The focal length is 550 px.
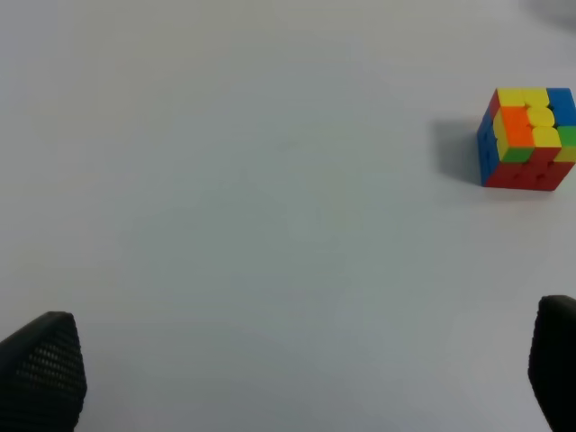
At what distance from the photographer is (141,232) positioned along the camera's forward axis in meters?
0.411

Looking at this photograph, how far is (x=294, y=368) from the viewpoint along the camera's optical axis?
0.362 meters

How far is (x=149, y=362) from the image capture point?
0.363 m

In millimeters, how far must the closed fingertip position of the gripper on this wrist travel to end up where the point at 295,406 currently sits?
248

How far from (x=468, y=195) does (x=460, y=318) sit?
0.335ft

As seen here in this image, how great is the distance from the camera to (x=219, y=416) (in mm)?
347

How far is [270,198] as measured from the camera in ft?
1.402

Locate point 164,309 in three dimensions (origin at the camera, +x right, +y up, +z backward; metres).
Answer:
(-0.088, -0.064, -0.381)

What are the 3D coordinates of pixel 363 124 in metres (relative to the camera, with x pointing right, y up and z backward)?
(0.061, 0.079, -0.466)

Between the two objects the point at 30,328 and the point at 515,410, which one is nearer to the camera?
the point at 30,328

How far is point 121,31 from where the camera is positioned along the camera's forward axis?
52.0cm

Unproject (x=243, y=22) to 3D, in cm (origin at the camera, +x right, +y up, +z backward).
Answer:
(-4.5, 18.6, -52.8)

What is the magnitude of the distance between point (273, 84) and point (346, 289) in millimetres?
203

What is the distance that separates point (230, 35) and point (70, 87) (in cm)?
15.2

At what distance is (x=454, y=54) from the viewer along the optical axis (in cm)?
50.8

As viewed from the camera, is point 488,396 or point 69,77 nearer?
point 488,396

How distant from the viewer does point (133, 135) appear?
457 millimetres

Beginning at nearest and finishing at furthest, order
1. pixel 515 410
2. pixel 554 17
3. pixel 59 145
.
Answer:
pixel 515 410 < pixel 59 145 < pixel 554 17

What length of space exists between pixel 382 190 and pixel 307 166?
64 millimetres

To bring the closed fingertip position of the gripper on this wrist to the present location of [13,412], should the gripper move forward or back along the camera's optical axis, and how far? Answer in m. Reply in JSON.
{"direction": "back", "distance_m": 0.026}

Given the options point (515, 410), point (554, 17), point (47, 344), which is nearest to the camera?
point (47, 344)

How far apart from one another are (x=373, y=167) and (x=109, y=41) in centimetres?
27.4

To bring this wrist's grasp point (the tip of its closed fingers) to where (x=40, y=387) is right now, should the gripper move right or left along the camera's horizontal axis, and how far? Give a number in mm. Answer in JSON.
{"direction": "left", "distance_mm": 50}

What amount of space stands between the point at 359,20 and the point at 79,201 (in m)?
0.307

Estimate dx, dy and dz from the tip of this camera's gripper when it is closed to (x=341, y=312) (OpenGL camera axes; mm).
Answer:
(32, -39, -261)

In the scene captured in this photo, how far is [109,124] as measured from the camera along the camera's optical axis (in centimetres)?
46.2
